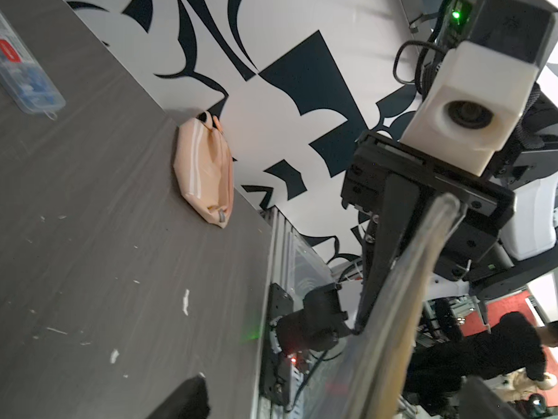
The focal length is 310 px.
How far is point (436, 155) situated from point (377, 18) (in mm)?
458

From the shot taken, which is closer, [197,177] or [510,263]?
[510,263]

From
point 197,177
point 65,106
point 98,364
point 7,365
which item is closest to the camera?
point 7,365

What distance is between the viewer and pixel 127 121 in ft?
1.648

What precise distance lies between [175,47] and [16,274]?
0.429 metres

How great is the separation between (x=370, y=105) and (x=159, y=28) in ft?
1.300

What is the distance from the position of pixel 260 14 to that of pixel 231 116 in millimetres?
186

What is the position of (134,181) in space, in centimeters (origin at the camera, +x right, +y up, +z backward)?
(-19.1, 3.5, -46.5)

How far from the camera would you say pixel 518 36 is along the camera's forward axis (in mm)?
100

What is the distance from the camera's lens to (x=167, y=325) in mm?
406

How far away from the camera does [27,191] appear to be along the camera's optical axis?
0.349 metres

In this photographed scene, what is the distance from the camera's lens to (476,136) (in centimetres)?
12.2

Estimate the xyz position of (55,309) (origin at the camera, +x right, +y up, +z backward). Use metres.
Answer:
(-0.200, -0.087, -0.321)

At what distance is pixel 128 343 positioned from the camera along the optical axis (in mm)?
358

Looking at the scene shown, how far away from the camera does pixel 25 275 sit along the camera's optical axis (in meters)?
0.315

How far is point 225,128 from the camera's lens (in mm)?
674

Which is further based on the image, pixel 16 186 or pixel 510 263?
pixel 510 263

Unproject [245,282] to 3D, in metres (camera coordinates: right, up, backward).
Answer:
(-0.055, -0.122, -0.569)

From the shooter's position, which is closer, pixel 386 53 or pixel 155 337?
pixel 155 337

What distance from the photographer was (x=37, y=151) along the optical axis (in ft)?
1.230

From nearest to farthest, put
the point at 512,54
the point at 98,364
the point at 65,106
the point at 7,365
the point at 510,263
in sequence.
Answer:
the point at 512,54 → the point at 7,365 → the point at 98,364 → the point at 510,263 → the point at 65,106

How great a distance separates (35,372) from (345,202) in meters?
0.286

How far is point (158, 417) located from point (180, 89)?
0.632m
